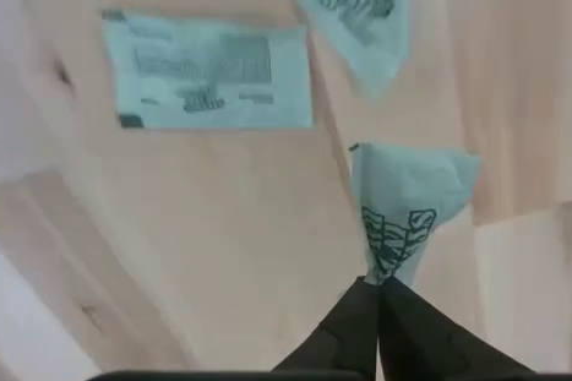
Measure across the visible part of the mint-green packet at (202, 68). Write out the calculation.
Real size ~ 5.9 cm
Edges: (112, 68), (309, 68)
Size in the image = 309 - 112 = 197 px
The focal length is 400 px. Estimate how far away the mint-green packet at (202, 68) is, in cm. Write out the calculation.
Depth = focal length * real size / size in the image = 400 * 5.9 / 197 = 12.0 cm
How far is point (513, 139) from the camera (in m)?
0.14
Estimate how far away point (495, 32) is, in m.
0.12
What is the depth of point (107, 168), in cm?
13.3
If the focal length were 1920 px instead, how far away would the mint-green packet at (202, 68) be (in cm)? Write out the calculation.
Depth = focal length * real size / size in the image = 1920 * 5.9 / 197 = 57.5 cm
